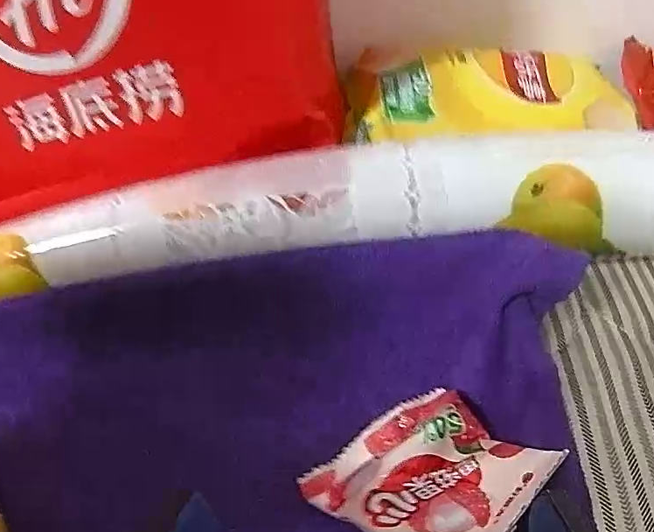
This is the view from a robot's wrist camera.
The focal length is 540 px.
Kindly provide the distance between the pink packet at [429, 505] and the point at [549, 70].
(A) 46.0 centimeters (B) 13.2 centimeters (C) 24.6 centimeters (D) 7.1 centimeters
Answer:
C
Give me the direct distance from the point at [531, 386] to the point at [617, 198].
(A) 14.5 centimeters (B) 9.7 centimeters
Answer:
B
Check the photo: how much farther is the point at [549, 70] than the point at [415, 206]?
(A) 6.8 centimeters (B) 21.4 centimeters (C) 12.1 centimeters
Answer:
A
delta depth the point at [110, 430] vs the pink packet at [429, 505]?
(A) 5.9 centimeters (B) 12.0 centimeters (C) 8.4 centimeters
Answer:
A
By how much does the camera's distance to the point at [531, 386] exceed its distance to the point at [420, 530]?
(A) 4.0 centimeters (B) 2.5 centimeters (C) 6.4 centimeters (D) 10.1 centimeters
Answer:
B
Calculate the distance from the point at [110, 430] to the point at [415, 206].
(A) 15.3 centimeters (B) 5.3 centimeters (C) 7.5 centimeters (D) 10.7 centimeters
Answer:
A
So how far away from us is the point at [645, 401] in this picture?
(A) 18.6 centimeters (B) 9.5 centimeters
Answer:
A
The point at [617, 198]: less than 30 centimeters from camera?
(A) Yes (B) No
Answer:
A
